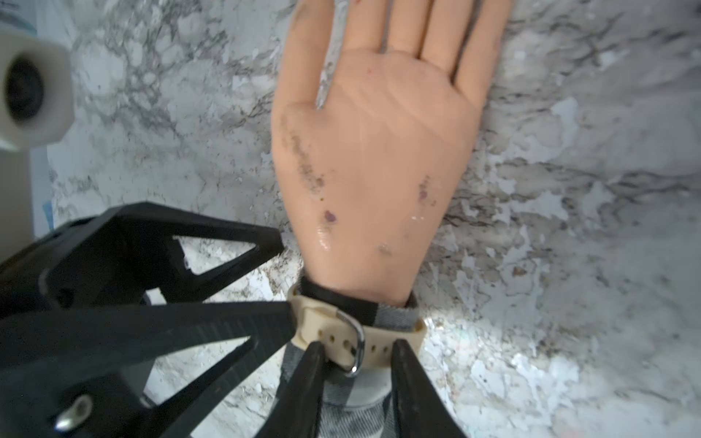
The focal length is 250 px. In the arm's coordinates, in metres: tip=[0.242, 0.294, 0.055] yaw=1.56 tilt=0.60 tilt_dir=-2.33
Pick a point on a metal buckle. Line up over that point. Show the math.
Metal buckle: pixel (349, 375)
Where the gripper would land: (393, 307)
Offset right in the picture ≈ 0.000 m
Offset up in the picture ≈ -0.004 m
Picture right, in the arm's axes = (cos(yaw), sin(yaw)) = (cos(1.56), sin(1.56)) = (0.011, 1.000)
Picture up, in the arm's axes = (-sin(yaw), cos(yaw)) = (-1.000, 0.011)
Move = offset right × picture right + offset up × picture up = 0.000 × (0.011, 1.000) + (-0.004) × (-1.000, 0.011) = (0.004, 0.000) m
Goal = tip + move = (0.242, 0.294) + (0.004, 0.000) = (0.246, 0.294) m
Length of the move = √(0.004² + 0.000²) = 0.004 m
Lined up before the move (within 0.02 m)? 0.004 < 0.02, so yes
